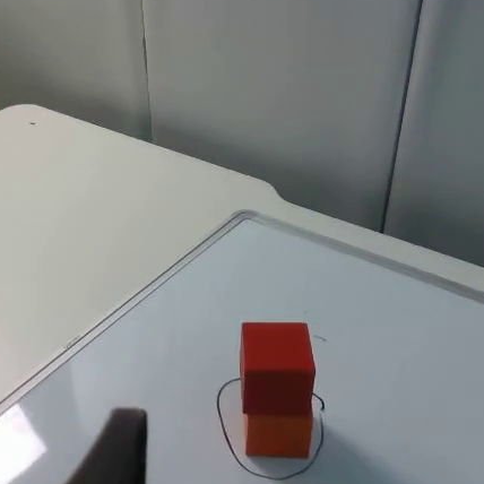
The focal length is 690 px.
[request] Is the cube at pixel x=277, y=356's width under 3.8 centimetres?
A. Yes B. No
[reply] B.
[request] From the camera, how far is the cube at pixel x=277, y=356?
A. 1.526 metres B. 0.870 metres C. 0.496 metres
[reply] C.
